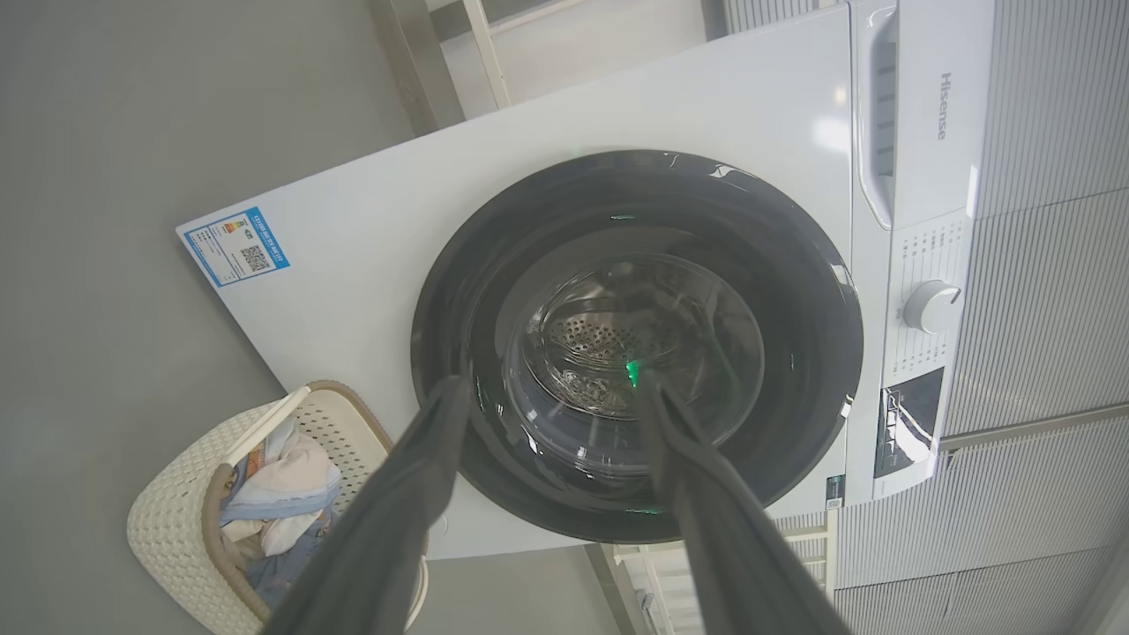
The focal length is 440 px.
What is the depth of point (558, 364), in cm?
57.2
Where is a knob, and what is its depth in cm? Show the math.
Position in the image: (930, 306)
Edge pixels: (924, 331), (944, 281)
Size in pixels = sqrt((944 - 924)^2 + (331 - 281)^2) = 54 px
True size: about 5.3 cm
Depth = focal length * true size / size in pixels = 440 * 5.3 / 54 = 43.2 cm
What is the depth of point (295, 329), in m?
0.510
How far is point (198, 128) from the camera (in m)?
0.543
